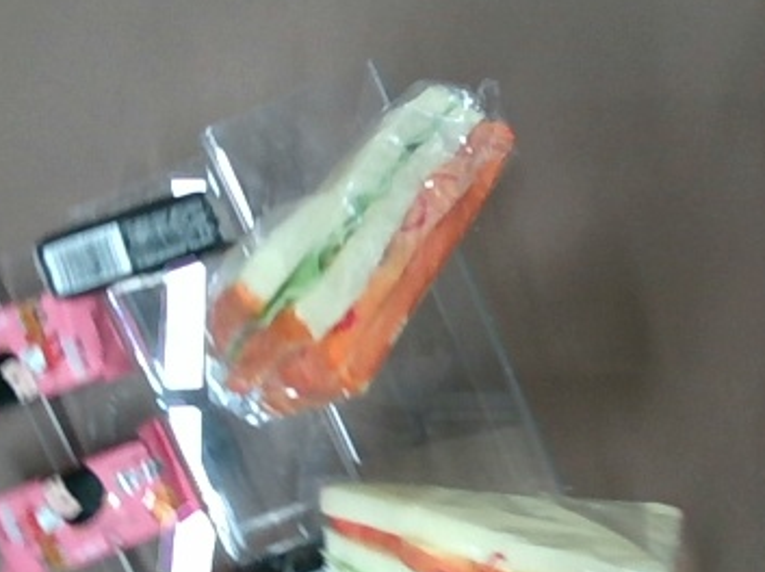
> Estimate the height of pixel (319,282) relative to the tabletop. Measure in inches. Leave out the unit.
9.7
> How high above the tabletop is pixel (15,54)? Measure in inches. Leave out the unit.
0.0
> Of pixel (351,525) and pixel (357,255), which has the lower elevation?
pixel (351,525)
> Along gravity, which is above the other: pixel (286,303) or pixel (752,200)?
pixel (286,303)
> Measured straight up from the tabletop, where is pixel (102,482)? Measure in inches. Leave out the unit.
2.6
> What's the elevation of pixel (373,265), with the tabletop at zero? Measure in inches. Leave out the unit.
9.1
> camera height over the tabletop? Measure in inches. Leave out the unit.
19.4
